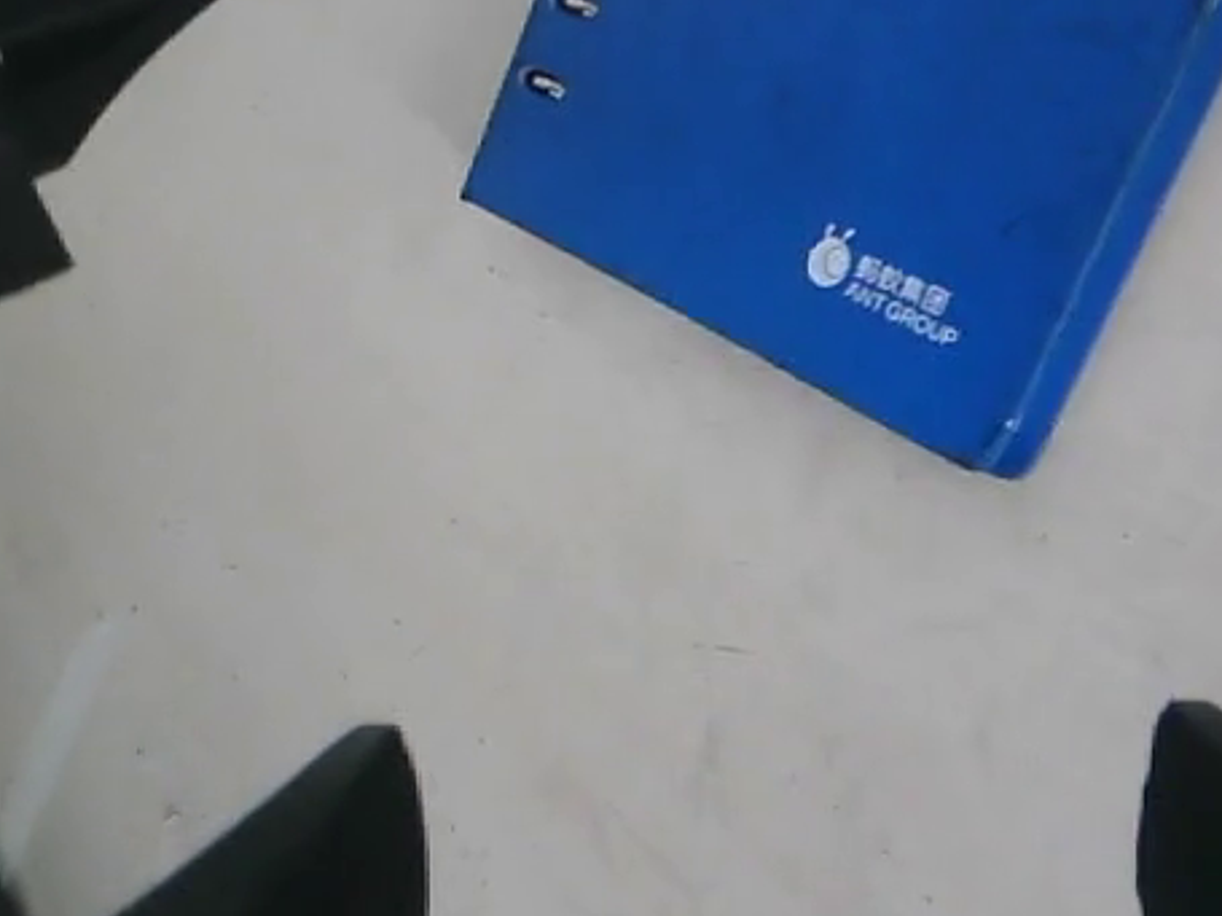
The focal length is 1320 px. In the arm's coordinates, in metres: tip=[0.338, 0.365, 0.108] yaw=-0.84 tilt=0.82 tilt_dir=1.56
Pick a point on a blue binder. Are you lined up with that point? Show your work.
Blue binder: at (871, 114)
Spot straight below the gripper: (1197, 758)
Gap right in the image ≈ -0.049 m
Gap up in the image ≈ 0.112 m
Image right, in the arm's axes = (cos(yaw), sin(yaw)) = (cos(-0.84), sin(-0.84)) = (0.667, -0.745)
Image up, in the arm's axes = (-sin(yaw), cos(yaw)) = (0.745, 0.667)
Move = gap right · image right + gap up · image up = -0.049 · (0.667, -0.745) + 0.112 · (0.745, 0.667) = (0.051, 0.111) m
New position = tip + move = (0.338, 0.365) + (0.051, 0.111) = (0.389, 0.476) m
Distance to move = √(0.051² + 0.111²) = 0.122 m
Lined up (within 0.02 m)? 0.122 ≥ 0.02, so no
